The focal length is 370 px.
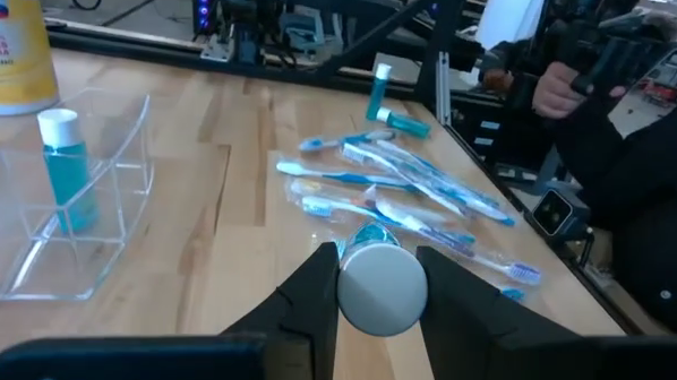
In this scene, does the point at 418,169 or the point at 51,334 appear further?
the point at 418,169

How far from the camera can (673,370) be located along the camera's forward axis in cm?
3.5

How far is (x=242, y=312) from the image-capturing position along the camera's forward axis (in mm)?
230

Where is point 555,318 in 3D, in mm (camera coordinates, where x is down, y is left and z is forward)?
(96, -163, 269)

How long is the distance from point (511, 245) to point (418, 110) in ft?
0.999

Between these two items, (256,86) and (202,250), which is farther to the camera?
(256,86)

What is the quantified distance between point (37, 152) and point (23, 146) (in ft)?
0.050

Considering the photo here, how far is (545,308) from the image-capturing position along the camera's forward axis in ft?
0.907

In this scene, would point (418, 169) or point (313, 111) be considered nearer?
point (418, 169)

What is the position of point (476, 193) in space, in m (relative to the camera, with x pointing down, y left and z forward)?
(0.004, -0.143, 0.379)

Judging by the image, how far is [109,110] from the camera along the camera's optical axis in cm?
38.7

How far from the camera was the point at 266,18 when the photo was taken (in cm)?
64.6

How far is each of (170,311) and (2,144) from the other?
9.29 inches

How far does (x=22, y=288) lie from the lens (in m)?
0.217

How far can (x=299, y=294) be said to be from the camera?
0.073m

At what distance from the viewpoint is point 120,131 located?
1.179ft

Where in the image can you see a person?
[594,137]

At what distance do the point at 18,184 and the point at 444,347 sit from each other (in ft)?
1.112
